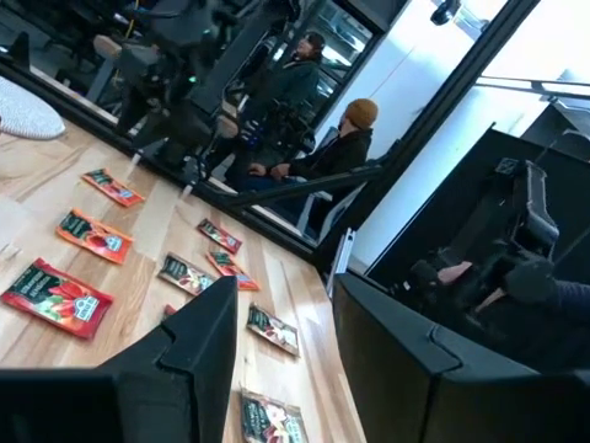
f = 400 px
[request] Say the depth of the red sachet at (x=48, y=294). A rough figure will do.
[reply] roughly 32 cm
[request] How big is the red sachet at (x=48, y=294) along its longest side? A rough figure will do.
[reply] roughly 7 cm
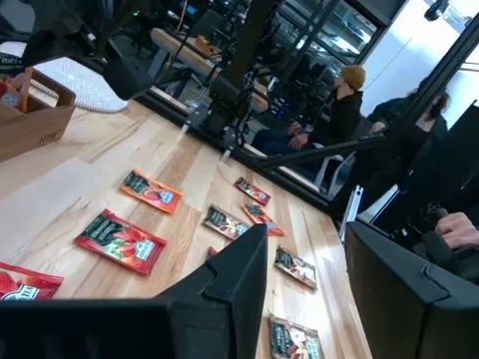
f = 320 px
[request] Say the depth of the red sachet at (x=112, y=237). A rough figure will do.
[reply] roughly 33 cm
